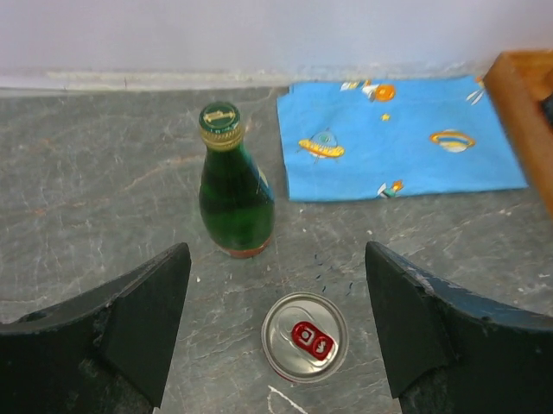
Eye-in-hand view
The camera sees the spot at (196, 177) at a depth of 40 centimeters.
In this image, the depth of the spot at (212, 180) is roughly 24 centimeters.
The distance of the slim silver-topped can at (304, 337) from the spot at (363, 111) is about 33 centimeters.
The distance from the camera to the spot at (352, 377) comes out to 31 centimeters.
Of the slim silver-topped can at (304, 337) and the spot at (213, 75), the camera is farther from the spot at (213, 75).
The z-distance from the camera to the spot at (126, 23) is 39 centimeters.
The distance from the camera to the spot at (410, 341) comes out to 10 centimeters.
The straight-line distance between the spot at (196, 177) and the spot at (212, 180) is 16 centimeters.
